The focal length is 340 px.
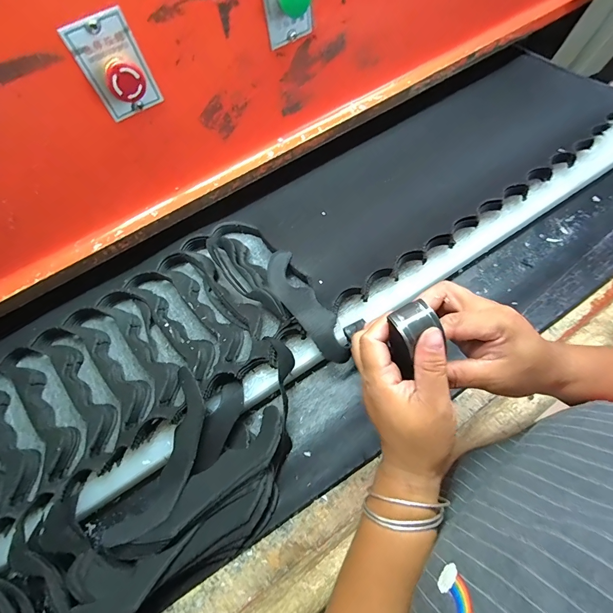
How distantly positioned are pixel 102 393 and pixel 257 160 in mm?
407

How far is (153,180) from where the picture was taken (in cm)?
46.3

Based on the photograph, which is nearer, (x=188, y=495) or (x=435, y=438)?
(x=435, y=438)

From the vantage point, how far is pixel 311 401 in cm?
47.5

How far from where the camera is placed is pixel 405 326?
0.262 m

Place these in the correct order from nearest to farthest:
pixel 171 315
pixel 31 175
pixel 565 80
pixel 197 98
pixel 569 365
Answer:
pixel 569 365 → pixel 31 175 → pixel 197 98 → pixel 171 315 → pixel 565 80

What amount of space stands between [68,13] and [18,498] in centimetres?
51.9

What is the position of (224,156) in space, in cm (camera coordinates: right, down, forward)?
(-12.1, -22.1, 49.9)

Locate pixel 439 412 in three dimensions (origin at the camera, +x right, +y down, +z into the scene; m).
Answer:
(0.096, 0.076, 0.244)

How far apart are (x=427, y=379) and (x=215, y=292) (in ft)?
1.168

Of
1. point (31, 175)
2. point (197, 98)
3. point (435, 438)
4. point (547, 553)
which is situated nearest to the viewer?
point (547, 553)

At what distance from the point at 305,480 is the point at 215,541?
11.7cm

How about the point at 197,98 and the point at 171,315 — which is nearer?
the point at 197,98

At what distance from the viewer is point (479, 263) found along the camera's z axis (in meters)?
0.548

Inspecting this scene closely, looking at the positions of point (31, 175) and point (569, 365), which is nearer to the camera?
point (569, 365)

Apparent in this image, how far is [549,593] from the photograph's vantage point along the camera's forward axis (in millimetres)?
162

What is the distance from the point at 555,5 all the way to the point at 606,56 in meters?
0.224

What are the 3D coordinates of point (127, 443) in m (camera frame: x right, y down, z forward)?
(-0.214, 0.164, 0.405)

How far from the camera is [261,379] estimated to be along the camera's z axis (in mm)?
455

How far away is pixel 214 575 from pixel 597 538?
376 mm

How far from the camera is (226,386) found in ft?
1.482

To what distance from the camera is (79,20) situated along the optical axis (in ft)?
1.019

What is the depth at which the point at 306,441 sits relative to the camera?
446 mm
